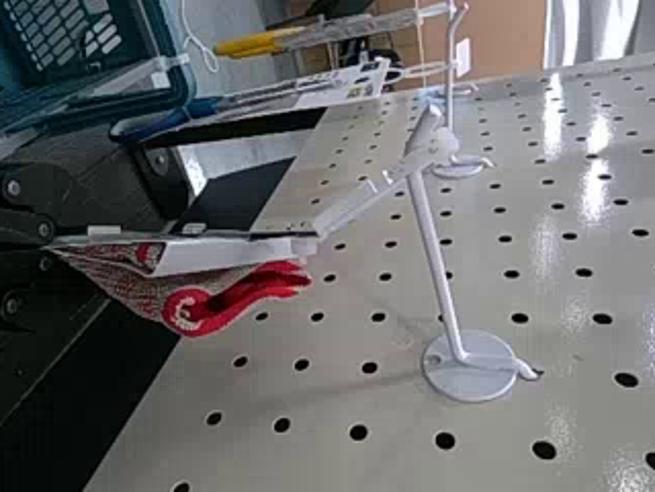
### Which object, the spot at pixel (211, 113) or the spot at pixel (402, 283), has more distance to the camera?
the spot at pixel (211, 113)

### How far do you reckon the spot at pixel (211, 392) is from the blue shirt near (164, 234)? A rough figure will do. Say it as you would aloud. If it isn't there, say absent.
absent

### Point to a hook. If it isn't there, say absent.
(432, 247)

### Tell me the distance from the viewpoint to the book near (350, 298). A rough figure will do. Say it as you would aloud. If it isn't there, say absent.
absent

